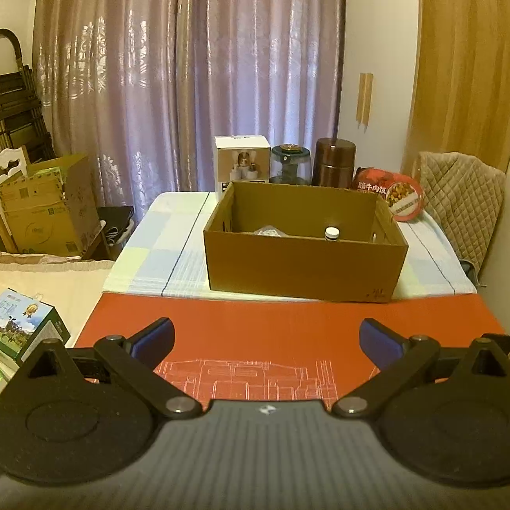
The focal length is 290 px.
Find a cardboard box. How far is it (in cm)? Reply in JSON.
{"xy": [360, 266], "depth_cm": 45.9}
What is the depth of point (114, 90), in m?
1.318
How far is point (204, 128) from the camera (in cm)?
149.2
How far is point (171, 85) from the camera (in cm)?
133.0
